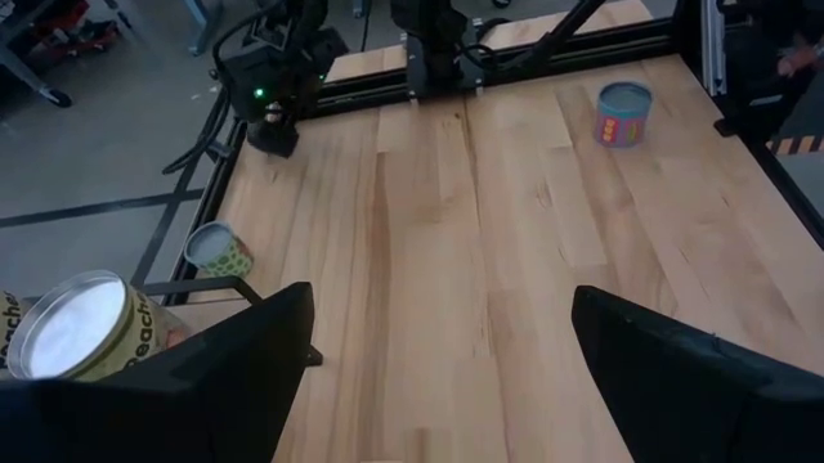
How does the teal carrot can located at (215,251) compare with the silver-topped can located at (95,327) in distance from the camera? Answer farther or closer.
farther

Relative to the blue can located at (625,97), where is the teal carrot can located at (215,251) along the camera's left/right, up/down and forward/back axes? (Unit: cm) Roughly is fine. Use signs: + is right and up and forward.
(-51, -20, -2)

Determine whether the silver-topped can located at (95,327) must move left or right to become horizontally centred in the image.
right

Based on the photo, is the teal carrot can located at (215,251) narrow enough to grip with fingers that open to 8 cm? True or false?
True

Relative to the silver-topped can located at (95,327), is the teal carrot can located at (215,251) up or down in the image?
up

